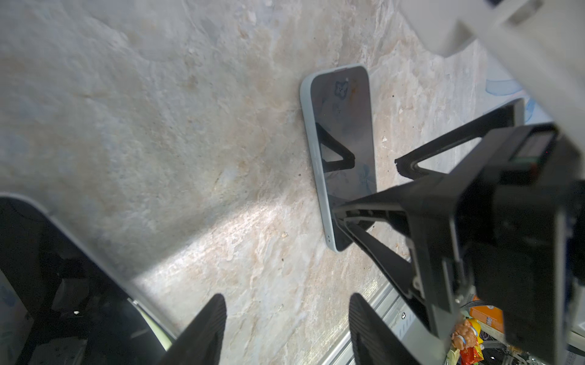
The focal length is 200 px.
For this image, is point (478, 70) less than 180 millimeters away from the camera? No
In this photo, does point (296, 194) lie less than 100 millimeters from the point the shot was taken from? No
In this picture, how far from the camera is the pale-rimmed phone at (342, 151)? 179 millimeters
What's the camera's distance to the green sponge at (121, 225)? I can't tell, because I don't see any green sponge.
